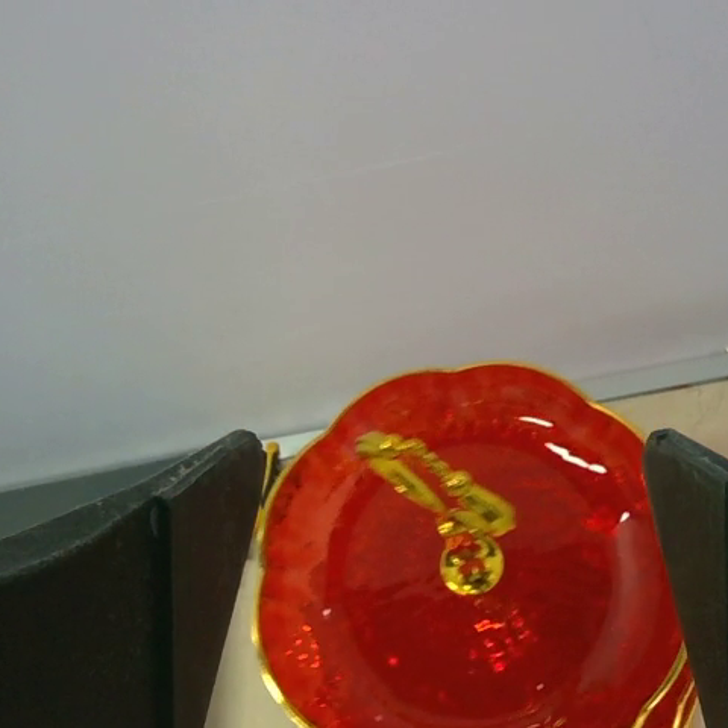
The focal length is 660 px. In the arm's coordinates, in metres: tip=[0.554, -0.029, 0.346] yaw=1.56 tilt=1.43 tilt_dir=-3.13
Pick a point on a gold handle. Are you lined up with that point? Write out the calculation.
Gold handle: at (476, 524)
Going straight down, the gripper lands at: (499, 565)
Offset right in the image ≈ -0.008 m
Offset up in the image ≈ 0.015 m
Image right, in the arm's axes = (cos(yaw), sin(yaw)) = (cos(1.56), sin(1.56)) = (0.011, 1.000)
Image up, in the arm's axes = (-sin(yaw), cos(yaw)) = (-1.000, 0.011)
Move = offset right · image right + offset up · image up = -0.008 · (0.011, 1.000) + 0.015 · (-1.000, 0.011) = (-0.015, -0.008) m
Target = tip + move = (0.554, -0.029) + (-0.015, -0.008) = (0.539, -0.037) m
Distance to move = √((-0.015)² + (-0.008)²) = 0.017 m
Lined up (within 0.02 m)? 0.017 < 0.02, so yes
